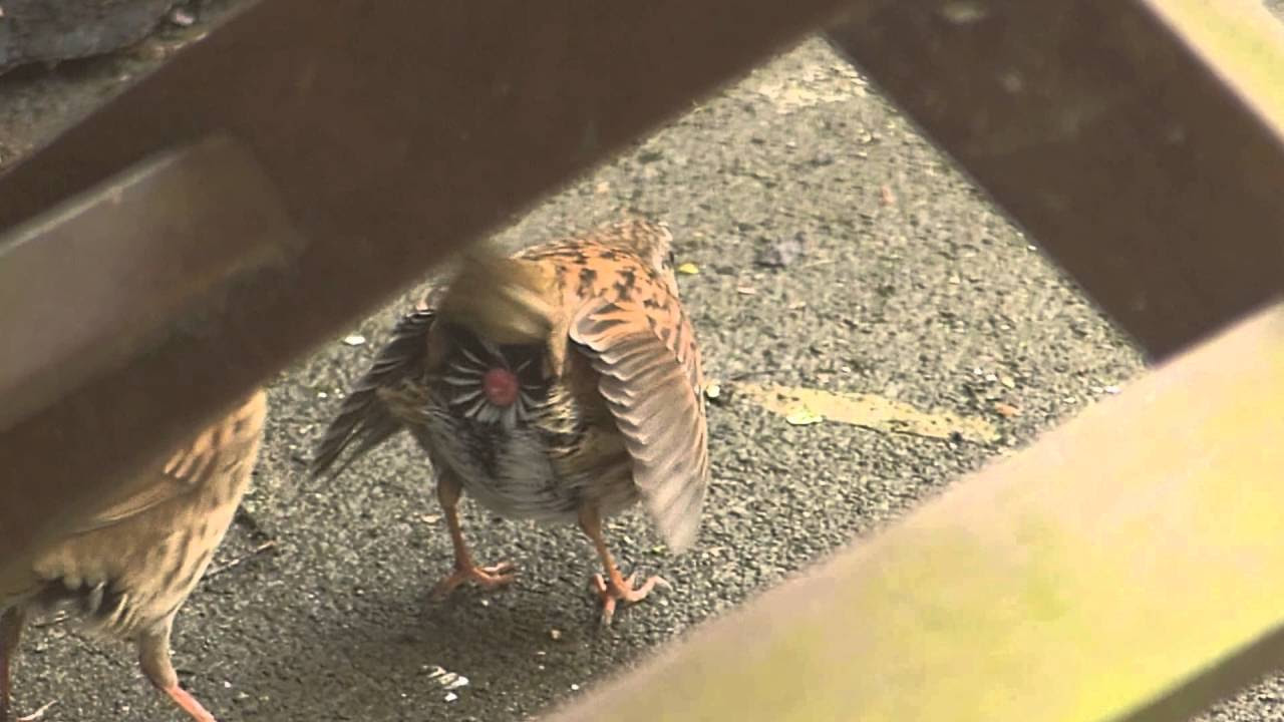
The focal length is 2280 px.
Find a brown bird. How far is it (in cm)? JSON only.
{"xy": [547, 394], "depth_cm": 53.1}
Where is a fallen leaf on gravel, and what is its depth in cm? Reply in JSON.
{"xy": [867, 411], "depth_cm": 63.2}
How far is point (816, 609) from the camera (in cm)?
33.5
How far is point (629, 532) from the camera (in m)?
0.610
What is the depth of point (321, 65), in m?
0.314
